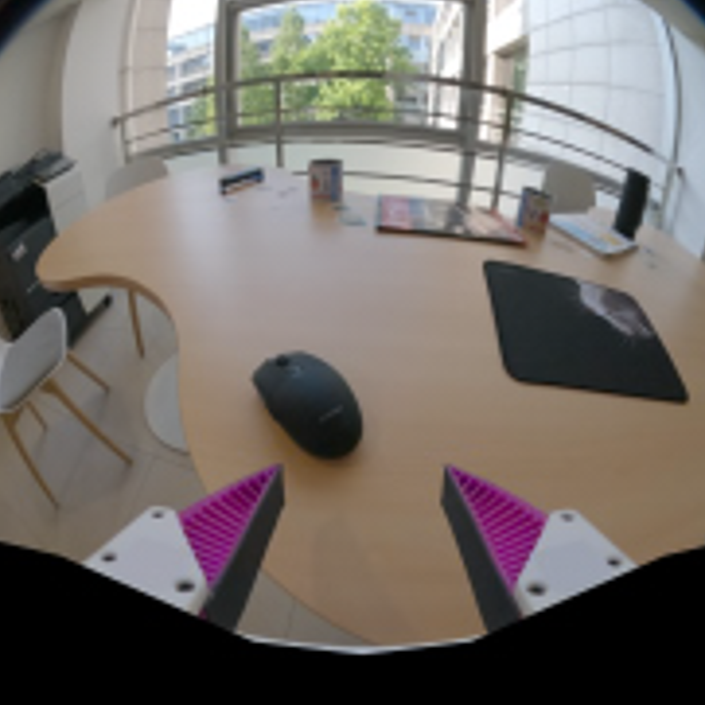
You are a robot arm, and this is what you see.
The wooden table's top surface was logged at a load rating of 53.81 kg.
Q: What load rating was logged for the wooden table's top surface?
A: 53.81 kg
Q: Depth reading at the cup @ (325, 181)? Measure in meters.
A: 0.631 metres
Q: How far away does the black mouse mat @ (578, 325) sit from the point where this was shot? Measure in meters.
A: 0.367 metres
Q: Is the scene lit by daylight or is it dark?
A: Lit by daylight
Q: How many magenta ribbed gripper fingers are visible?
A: Two
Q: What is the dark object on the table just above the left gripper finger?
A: It is a black computer mouse.
